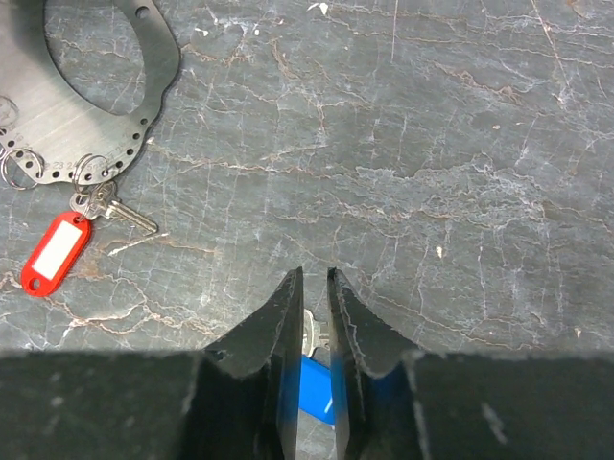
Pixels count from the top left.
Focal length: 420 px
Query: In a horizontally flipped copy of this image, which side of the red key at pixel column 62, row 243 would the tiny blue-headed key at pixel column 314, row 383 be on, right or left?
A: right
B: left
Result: B
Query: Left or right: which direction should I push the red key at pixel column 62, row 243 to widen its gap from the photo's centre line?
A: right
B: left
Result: B
